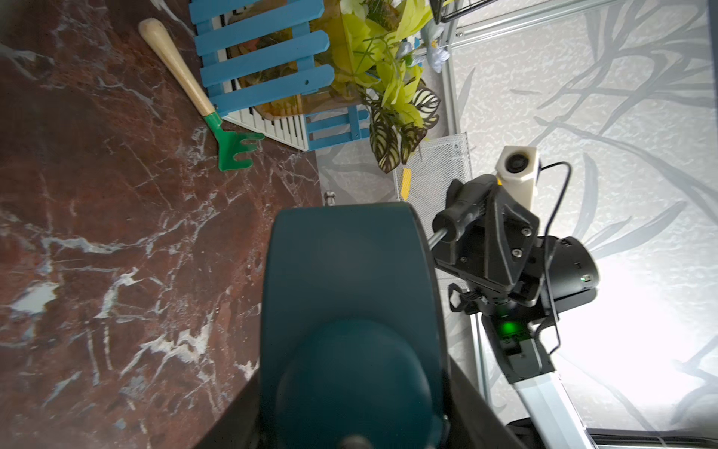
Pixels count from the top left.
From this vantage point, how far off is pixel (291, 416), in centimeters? 6.2 centimeters
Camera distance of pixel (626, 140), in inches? 24.1 inches
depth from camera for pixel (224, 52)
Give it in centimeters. 33.9 centimeters
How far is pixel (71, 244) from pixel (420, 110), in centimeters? 42.7 centimeters
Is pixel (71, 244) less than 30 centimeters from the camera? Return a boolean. true
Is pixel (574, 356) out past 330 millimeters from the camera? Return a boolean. true
